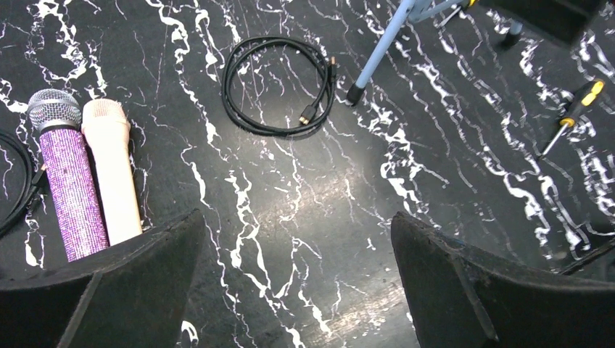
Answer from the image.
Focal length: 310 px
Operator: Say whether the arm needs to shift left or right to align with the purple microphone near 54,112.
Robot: Should be left.
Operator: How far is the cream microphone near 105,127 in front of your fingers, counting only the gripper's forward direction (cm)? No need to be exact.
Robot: Something like 18 cm.
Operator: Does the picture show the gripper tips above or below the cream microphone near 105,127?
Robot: In the picture, the gripper tips are below the cream microphone near 105,127.
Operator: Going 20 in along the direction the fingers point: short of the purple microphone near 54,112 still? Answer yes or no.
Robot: No
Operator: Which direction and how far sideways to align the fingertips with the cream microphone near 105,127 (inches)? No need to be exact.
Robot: My estimate is 9 in left.
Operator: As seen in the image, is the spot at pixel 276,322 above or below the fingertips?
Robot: The spot at pixel 276,322 appears below the fingertips in the image.
